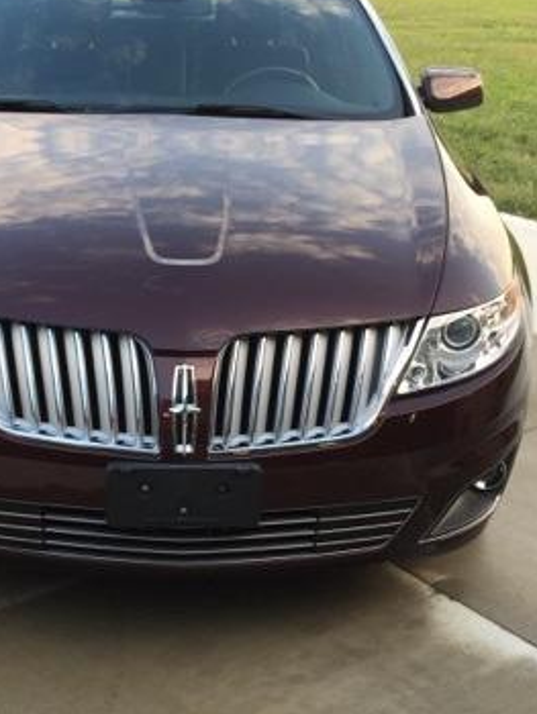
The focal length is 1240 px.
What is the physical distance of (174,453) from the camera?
2548 mm

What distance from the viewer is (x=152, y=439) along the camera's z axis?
2552 mm

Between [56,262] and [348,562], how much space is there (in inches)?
36.9

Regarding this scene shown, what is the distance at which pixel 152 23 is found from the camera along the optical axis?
4.20 metres

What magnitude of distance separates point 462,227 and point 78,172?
3.23 feet

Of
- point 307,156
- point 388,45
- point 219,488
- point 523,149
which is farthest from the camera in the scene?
point 523,149

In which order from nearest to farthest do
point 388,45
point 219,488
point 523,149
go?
point 219,488, point 388,45, point 523,149

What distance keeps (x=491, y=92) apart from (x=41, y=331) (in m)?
10.1

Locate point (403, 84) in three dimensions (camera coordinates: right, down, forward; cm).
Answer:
(43, -88, 409)

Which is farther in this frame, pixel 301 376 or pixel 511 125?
pixel 511 125

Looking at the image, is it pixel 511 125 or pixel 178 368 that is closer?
pixel 178 368

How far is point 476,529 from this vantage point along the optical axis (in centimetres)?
302

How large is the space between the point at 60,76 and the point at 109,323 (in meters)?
1.63

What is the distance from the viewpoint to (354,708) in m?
2.69

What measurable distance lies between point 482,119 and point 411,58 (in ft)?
14.1

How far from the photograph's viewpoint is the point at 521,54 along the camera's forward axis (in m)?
15.6

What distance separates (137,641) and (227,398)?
0.68m

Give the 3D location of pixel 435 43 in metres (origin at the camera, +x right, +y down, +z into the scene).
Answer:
(2.13, -4.01, 16.34)

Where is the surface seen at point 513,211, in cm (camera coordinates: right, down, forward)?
(143, -85, 744)

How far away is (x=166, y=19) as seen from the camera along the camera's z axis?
4232mm

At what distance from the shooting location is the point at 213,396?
8.41 feet

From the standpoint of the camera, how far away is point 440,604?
3.14m
